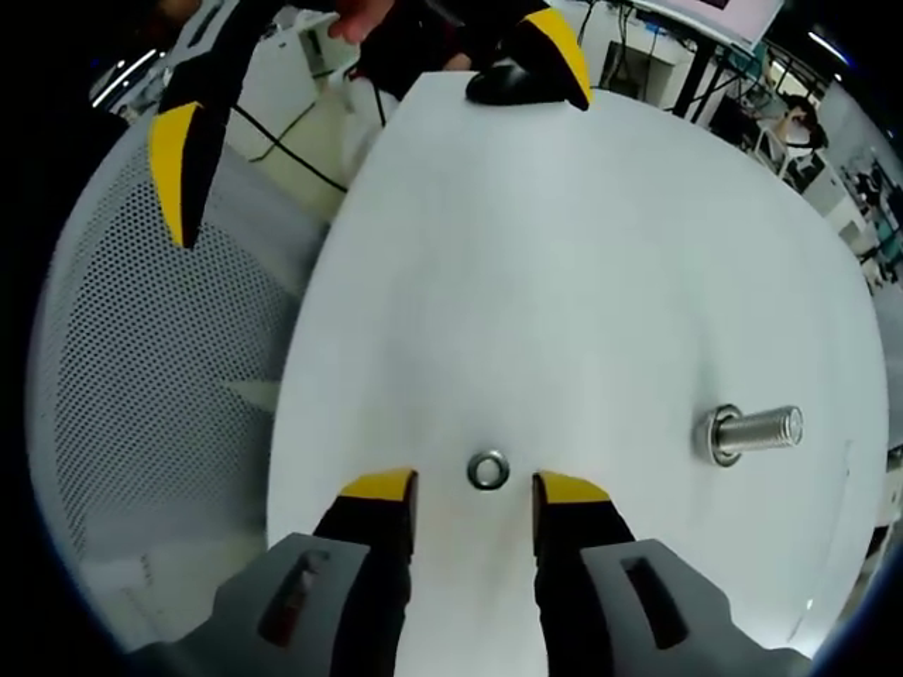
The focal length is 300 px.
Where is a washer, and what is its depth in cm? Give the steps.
Pixel: (490, 471)
Edge pixels: (467, 470), (510, 470)
Size in the image = 510 − 467 = 43 px
True size ≈ 1.9 cm
Distance from the camera = focal length × true size ÷ size in the image = 300 × 1.9 ÷ 43 = 13.3 cm
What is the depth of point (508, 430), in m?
0.132
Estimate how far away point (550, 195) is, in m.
0.175
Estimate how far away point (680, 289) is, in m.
0.152
